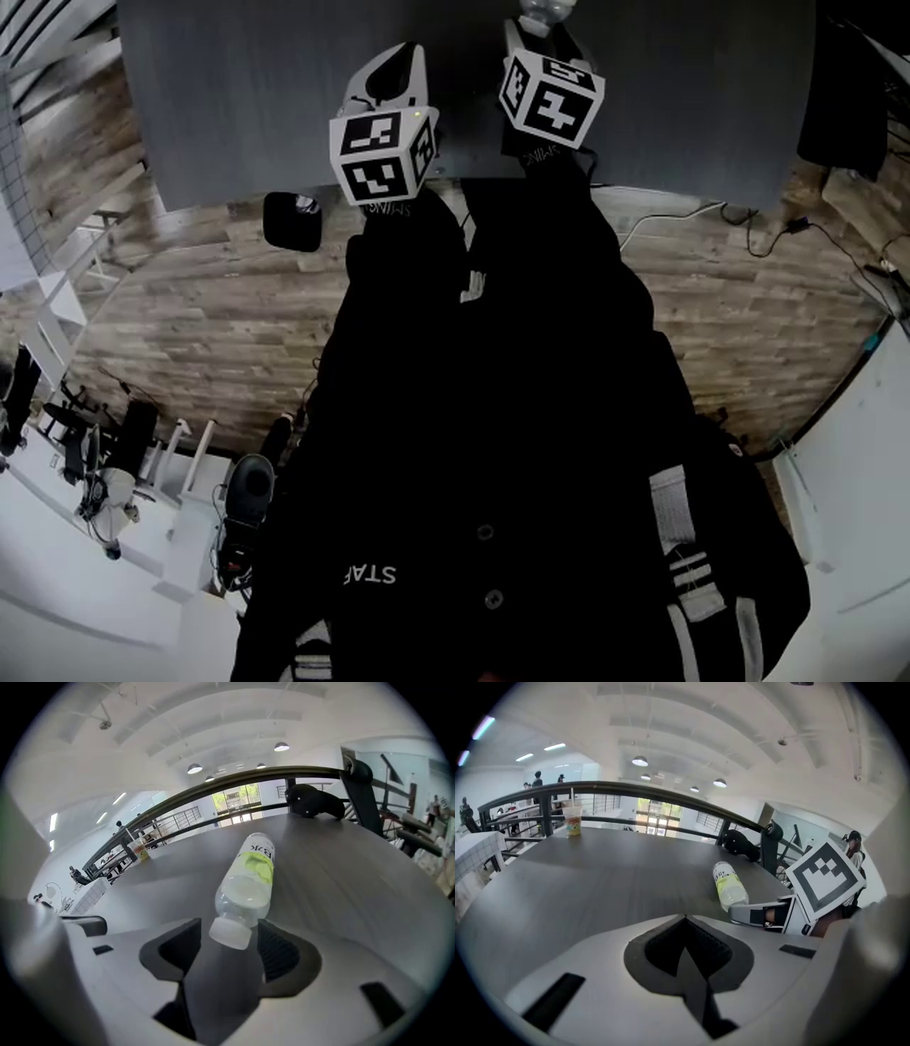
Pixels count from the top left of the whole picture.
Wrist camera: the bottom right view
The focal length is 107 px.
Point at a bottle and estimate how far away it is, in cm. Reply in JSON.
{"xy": [728, 885], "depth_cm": 23.5}
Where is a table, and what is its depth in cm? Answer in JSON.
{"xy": [596, 889], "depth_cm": 18.5}
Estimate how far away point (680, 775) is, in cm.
498.9
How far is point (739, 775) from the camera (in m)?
3.805
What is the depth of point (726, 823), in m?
0.836
